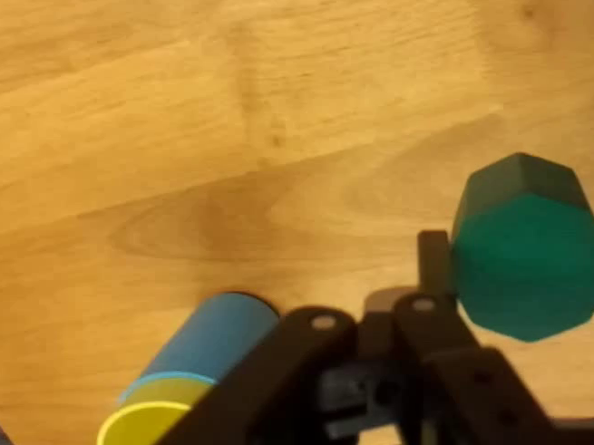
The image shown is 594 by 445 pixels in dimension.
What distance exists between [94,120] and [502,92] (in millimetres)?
219

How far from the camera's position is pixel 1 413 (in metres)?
0.528

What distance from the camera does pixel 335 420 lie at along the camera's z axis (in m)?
0.119

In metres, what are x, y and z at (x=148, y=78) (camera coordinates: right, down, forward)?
(-0.076, -0.075, 0.360)

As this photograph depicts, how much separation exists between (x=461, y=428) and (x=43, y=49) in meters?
0.338

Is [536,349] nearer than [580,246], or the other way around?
[580,246]

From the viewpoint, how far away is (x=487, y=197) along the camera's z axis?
162mm

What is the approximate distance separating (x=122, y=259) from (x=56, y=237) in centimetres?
4.1

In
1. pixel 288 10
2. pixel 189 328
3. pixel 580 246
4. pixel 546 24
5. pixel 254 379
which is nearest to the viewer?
pixel 254 379

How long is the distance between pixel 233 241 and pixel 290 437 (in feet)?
0.992

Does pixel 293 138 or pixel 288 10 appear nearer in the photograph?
pixel 288 10

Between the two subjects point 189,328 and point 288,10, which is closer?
point 288,10

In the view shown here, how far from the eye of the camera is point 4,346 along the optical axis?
49.1 cm

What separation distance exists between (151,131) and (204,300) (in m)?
0.114

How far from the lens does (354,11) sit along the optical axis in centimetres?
31.5

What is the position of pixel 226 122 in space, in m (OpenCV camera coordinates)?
(-0.037, -0.053, 0.363)

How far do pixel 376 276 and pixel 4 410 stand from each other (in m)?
0.303

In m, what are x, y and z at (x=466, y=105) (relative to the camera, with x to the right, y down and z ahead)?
(0.085, -0.059, 0.326)

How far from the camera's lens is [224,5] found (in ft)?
1.081

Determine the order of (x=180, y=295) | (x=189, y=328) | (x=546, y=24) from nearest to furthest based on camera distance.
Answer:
(x=546, y=24)
(x=189, y=328)
(x=180, y=295)

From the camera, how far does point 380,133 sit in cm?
34.5

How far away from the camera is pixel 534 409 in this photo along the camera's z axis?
0.087 metres

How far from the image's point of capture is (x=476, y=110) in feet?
1.070
